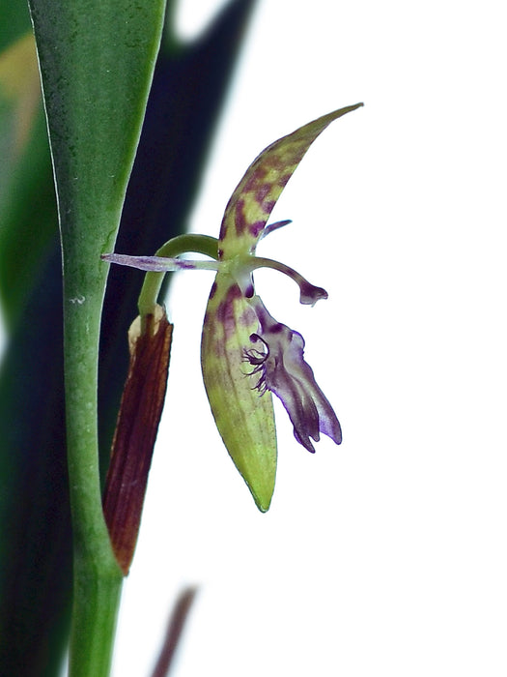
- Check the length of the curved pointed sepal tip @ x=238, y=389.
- 1 cm
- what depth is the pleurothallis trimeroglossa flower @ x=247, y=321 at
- 6 cm
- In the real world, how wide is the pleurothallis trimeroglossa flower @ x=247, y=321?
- 1 cm
